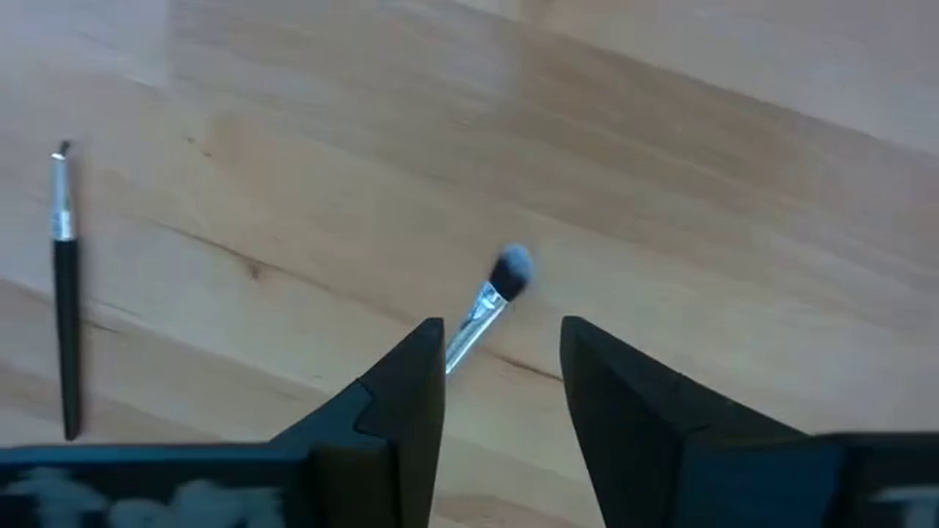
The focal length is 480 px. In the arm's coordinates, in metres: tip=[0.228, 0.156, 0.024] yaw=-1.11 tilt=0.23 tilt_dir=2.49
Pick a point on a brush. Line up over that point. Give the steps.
Brush: at (514, 270)
Spot straight below the gripper: (527, 270)
Gap right in the picture ≈ -0.004 m
Gap up in the picture ≈ 0.000 m
Picture right, in the arm's axes = (cos(yaw), sin(yaw)) = (cos(-1.11), sin(-1.11)) = (0.445, -0.896)
Picture up, in the arm's axes = (-sin(yaw), cos(yaw)) = (0.896, 0.445)
Move = gap right × picture right + gap up × picture up = -0.004 × (0.445, -0.896) + 0.000 × (0.896, 0.445) = (-0.002, 0.004) m
New position = tip + move = (0.228, 0.156) + (-0.002, 0.004) = (0.226, 0.160) m
Distance to move = √((-0.002)² + 0.004²) = 0.004 m
Lined up before the move (within 0.02 m)? 0.004 < 0.02, so yes
